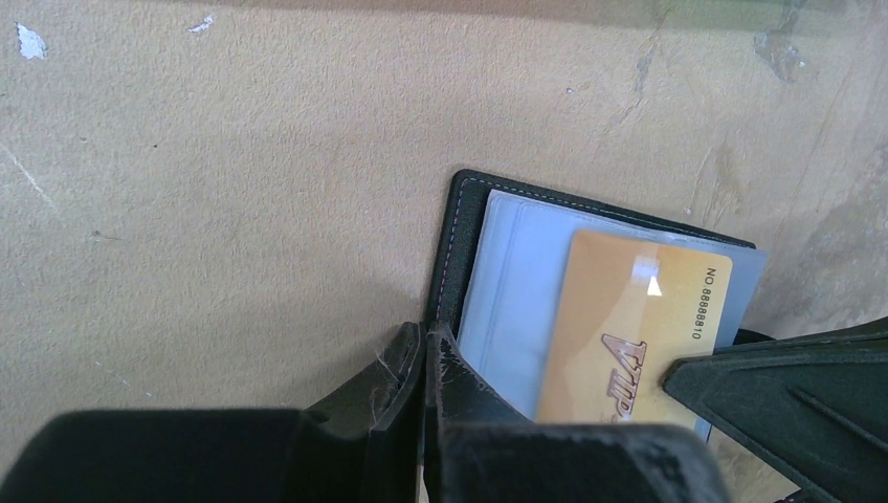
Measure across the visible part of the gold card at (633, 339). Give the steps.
True size ≈ 5.1 cm
Edge pixels: (556, 323), (704, 354)
Size in the image = √((704 − 556)² + (354 − 323)²) = 151 px
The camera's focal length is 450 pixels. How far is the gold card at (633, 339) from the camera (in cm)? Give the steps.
Distance = focal length × true size ÷ size in the image = 450 × 5.1 ÷ 151 = 15.2 cm
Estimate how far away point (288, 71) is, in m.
0.12
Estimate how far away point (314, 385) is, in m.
0.14
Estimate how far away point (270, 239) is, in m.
0.13
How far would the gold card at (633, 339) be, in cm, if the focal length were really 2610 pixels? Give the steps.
Distance = focal length × true size ÷ size in the image = 2610 × 5.1 ÷ 151 = 88.2 cm
